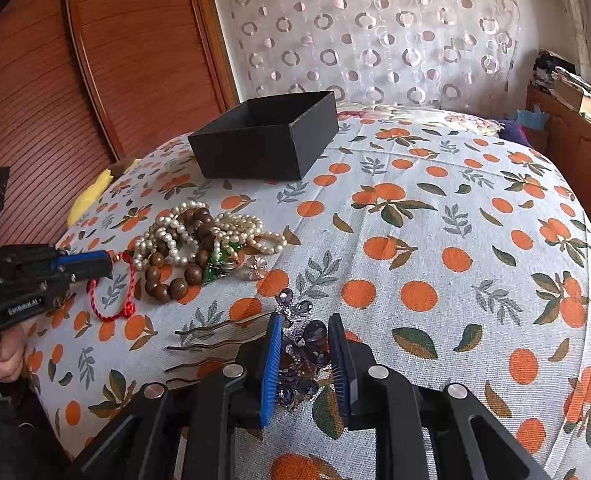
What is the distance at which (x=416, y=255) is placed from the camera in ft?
0.500

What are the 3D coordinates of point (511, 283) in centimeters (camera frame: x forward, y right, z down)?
(12.0, 13.5, 2.5)

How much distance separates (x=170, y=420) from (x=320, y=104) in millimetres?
276

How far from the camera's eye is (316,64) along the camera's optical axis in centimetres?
176.6

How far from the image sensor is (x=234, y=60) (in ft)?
6.277

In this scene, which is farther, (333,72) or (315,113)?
(333,72)

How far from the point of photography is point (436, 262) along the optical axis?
0.477 feet

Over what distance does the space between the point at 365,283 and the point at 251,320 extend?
6.9 centimetres

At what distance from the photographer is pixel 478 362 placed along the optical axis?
95 mm

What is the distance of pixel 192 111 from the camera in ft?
3.629

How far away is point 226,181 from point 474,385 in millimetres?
276

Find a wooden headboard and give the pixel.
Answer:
(95, 57)

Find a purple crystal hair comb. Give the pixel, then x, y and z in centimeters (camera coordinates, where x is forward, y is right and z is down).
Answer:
[302,349], at (11.4, 0.3, 5.1)

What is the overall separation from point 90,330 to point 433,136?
1.351ft

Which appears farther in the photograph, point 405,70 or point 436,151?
point 405,70

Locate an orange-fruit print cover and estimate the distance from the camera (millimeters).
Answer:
(433, 247), 154 millimeters

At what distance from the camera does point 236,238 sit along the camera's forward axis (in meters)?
0.175

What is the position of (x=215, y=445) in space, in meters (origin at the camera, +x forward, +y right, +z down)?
(0.046, -0.020, 0.049)

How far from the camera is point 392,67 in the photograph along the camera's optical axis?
1.575m

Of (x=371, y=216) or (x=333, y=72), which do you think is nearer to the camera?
(x=371, y=216)
